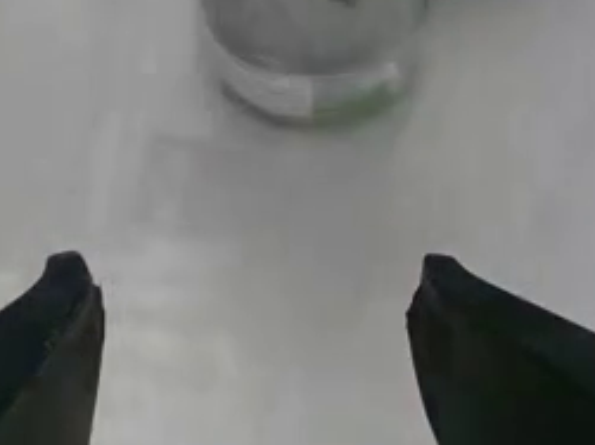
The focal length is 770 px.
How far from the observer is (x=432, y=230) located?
0.28 metres

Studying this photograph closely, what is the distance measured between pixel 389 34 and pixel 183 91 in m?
0.09

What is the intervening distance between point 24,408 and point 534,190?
0.24m

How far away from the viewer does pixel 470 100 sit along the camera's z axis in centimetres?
30.6

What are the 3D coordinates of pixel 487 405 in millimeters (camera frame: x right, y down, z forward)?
(20, 20, 89)

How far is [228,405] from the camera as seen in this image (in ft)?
0.80

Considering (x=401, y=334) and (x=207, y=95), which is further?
(x=207, y=95)

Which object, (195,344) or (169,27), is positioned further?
(169,27)

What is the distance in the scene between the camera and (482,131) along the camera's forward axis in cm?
29.9

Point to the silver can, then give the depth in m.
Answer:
(316, 17), 0.259 m

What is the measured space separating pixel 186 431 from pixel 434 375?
155mm

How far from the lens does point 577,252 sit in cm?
27.3

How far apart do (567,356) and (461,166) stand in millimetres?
216

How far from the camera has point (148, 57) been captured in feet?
1.05

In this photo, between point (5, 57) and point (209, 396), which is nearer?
point (209, 396)

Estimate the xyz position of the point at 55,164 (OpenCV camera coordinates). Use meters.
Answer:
(-0.095, -0.023, 0.292)

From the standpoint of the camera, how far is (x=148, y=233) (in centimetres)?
27.6

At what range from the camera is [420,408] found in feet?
0.80
